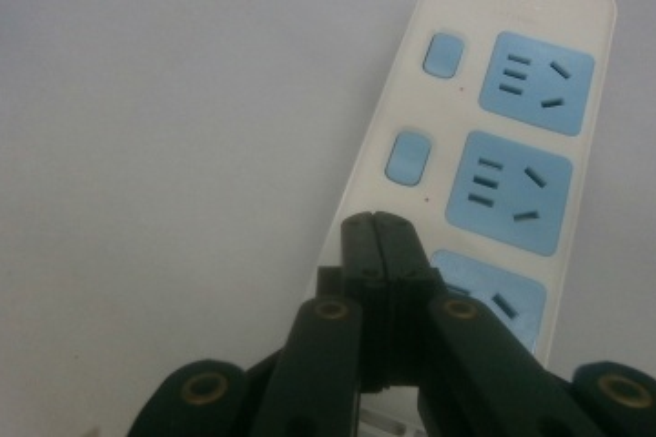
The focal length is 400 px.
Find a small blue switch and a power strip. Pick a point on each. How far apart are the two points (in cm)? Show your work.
Small blue switch: at (410, 153), depth ≈ 12.7 cm
Power strip: at (474, 155), depth ≈ 12.7 cm
Difference in the image plane ≈ 2.0 cm
Depth difference = 12.7 − 12.7 = 0.0 cm
Straight-line distance = √(difference in the image plane² + depth difference²) = √(2.0² + 0.0²) = 2.0 cm
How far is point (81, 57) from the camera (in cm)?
17.3
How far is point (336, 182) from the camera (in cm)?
15.6
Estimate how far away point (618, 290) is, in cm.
14.5
